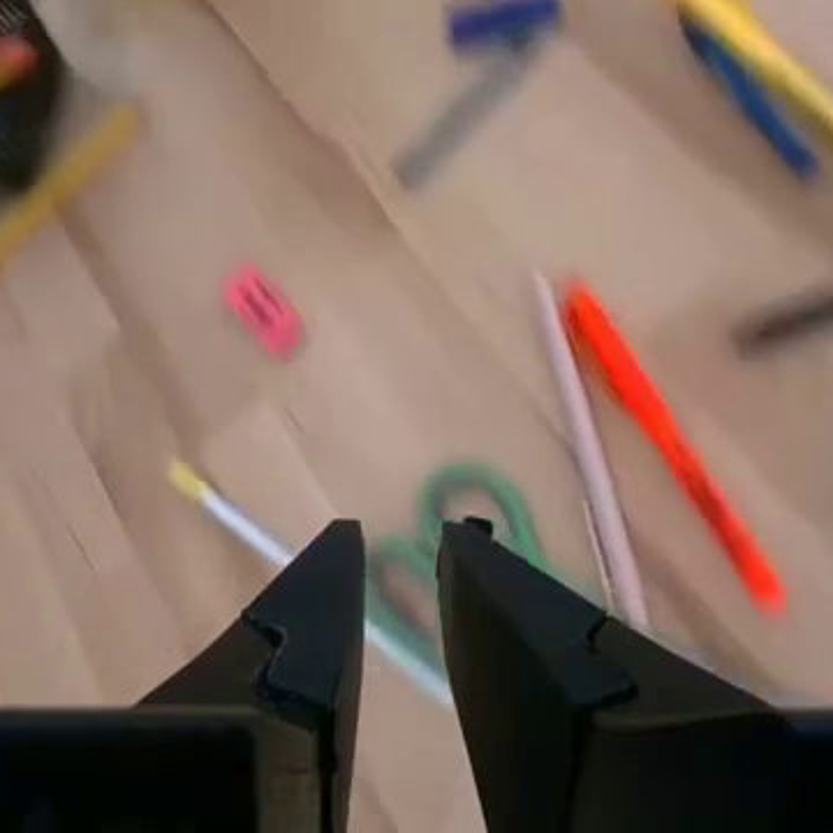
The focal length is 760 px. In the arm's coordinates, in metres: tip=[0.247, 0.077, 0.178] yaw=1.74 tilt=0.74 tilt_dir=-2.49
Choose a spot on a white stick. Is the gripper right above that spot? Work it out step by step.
White stick: at (612, 535)
Where the gripper would land: (566, 606)
Offset right in the picture ≈ 0.019 m
Offset up in the picture ≈ 0.025 m
Picture right, in the arm's axes = (cos(yaw), sin(yaw)) = (cos(1.74), sin(1.74)) = (-0.168, 0.986)
Picture up, in the arm's axes = (-sin(yaw), cos(yaw)) = (-0.986, -0.168)
Move = offset right × picture right + offset up × picture up = 0.019 × (-0.168, 0.986) + 0.025 × (-0.986, -0.168) = (-0.028, 0.015) m
Goal = tip + move = (0.247, 0.077) + (-0.028, 0.015) = (0.219, 0.092) m
Length of the move = √((-0.028)² + 0.015²) = 0.032 m
Lined up (within 0.02 m)? 0.032 ≥ 0.02, so no
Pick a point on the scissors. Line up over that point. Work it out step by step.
Scissors: at (401, 554)
Where the gripper would land: (566, 606)
Offset right in the picture ≈ -0.062 m
Offset up in the picture ≈ 0.021 m
Picture right, in the arm's axes = (cos(yaw), sin(yaw)) = (cos(1.74), sin(1.74)) = (-0.168, 0.986)
Picture up, in the arm's axes = (-sin(yaw), cos(yaw)) = (-0.986, -0.168)
Move = offset right × picture right + offset up × picture up = -0.062 × (-0.168, 0.986) + 0.021 × (-0.986, -0.168) = (-0.010, -0.065) m
Goal = tip + move = (0.247, 0.077) + (-0.010, -0.065) = (0.237, 0.012) m
Length of the move = √((-0.010)² + (-0.065)²) = 0.066 m
Lined up already (within 0.02 m)? 0.066 ≥ 0.02, so no
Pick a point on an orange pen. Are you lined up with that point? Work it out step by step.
Orange pen: at (602, 348)
Where the gripper would land: (566, 606)
Offset right in the picture ≈ 0.022 m
Offset up in the picture ≈ 0.097 m
Picture right, in the arm's axes = (cos(yaw), sin(yaw)) = (cos(1.74), sin(1.74)) = (-0.168, 0.986)
Picture up, in the arm's axes = (-sin(yaw), cos(yaw)) = (-0.986, -0.168)
Move = offset right × picture right + offset up × picture up = 0.022 × (-0.168, 0.986) + 0.097 × (-0.986, -0.168) = (-0.099, 0.005) m
Goal = tip + move = (0.247, 0.077) + (-0.099, 0.005) = (0.148, 0.082) m
Length of the move = √((-0.099)² + 0.005²) = 0.099 m
Lined up (within 0.02 m)? 0.099 ≥ 0.02, so no
